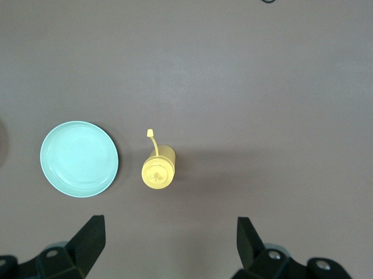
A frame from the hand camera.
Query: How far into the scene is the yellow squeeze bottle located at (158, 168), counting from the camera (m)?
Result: Roughly 0.422 m
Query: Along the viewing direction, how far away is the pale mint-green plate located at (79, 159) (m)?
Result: Roughly 0.585 m
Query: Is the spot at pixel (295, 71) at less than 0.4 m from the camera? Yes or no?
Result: No
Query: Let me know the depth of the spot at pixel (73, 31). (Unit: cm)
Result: Roughly 55.3 cm
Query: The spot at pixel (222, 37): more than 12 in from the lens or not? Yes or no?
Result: Yes
